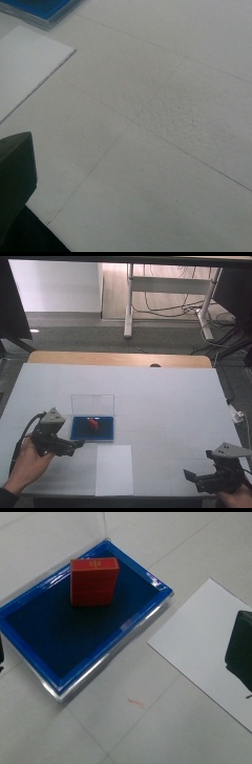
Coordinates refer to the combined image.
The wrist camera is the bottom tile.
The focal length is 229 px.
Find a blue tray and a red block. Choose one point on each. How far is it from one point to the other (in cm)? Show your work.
Blue tray: pixel (49, 635), depth: about 17.3 cm
Red block: pixel (95, 580), depth: about 16.0 cm
Offset in the image plane: about 5.1 cm
Depth offset = 17.3 - 16.0 = 1.3 cm
Straight-line distance = sqrt(offset in the image plane^2 + depth offset^2) = sqrt(5.1^2 + 1.3^2) = 5.3 cm
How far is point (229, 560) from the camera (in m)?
0.251
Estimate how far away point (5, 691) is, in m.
0.166
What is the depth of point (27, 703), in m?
0.163
